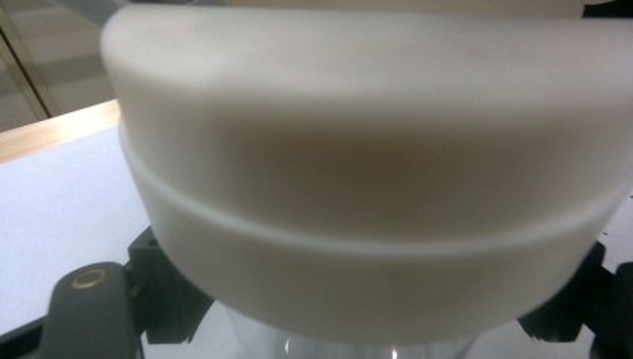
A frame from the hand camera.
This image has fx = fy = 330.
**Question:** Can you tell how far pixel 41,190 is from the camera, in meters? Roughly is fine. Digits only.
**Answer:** 0.19

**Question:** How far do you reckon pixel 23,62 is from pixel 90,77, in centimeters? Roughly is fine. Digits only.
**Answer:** 19

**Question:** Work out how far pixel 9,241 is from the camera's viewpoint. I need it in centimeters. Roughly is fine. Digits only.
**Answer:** 16

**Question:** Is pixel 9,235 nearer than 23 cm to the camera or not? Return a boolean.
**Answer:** True

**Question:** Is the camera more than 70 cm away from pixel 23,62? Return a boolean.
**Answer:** True

